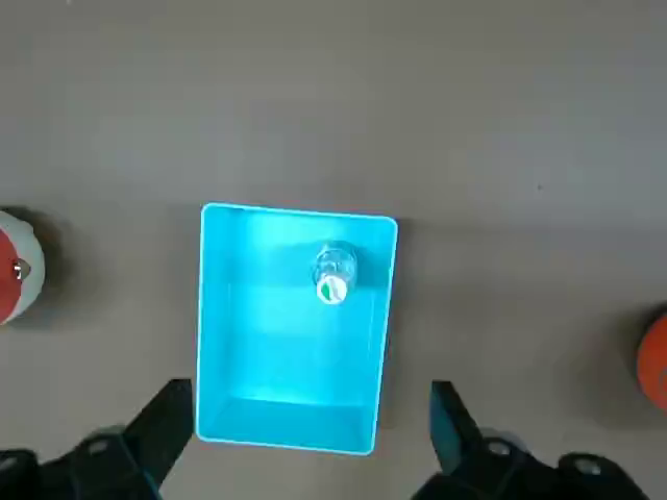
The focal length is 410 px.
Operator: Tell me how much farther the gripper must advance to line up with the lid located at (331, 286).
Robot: ~0.271m
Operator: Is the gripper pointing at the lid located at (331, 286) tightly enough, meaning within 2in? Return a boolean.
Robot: True
